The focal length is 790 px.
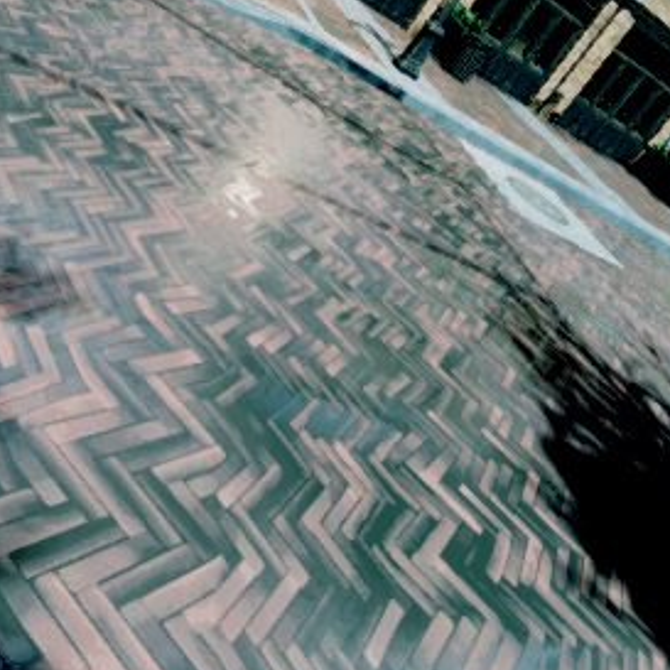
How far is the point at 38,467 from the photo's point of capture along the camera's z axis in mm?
2638

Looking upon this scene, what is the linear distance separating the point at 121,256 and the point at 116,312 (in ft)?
1.43

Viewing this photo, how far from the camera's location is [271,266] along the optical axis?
459cm

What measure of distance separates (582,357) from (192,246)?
381 centimetres

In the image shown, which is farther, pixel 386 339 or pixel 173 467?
pixel 386 339

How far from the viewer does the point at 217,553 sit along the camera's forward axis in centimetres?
283

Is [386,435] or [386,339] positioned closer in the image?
[386,435]

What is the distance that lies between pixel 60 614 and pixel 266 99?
5.48 m

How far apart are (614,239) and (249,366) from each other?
9.62 meters

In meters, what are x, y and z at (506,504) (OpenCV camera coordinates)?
(0.87, 0.81, 4.19)

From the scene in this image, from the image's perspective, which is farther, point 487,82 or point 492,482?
point 487,82

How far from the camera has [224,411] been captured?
3394 mm

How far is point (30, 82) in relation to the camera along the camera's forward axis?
14.9 feet

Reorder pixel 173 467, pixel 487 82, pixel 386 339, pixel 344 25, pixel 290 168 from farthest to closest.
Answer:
pixel 487 82 > pixel 344 25 > pixel 290 168 > pixel 386 339 > pixel 173 467

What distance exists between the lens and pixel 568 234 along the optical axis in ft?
33.1

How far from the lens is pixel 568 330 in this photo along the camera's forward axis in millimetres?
7018

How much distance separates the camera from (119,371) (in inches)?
125

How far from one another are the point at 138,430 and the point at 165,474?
0.20m

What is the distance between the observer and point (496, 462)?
4449mm

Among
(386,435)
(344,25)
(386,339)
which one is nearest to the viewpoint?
(386,435)

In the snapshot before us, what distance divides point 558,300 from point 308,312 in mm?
3863

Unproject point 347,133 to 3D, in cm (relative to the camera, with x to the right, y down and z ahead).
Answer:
(12, -205, 768)

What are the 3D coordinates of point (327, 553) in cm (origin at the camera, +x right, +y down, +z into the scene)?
(-3, 78, 315)
